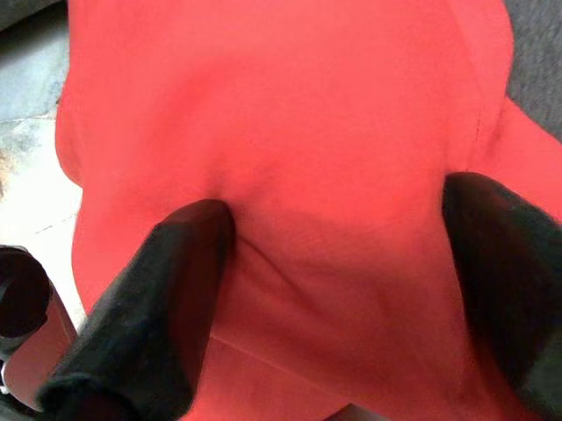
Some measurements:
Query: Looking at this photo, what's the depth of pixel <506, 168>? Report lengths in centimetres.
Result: 9.7
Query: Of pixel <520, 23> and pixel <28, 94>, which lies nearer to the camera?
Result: pixel <520, 23>
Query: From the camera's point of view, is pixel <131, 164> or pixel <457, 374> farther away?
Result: pixel <131, 164>
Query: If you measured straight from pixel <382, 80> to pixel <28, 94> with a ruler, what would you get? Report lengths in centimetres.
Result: 89.8
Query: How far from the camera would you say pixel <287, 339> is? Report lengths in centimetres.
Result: 8.9
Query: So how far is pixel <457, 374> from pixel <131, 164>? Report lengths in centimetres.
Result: 10.2
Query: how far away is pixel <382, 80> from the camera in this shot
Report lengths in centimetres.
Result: 8.3
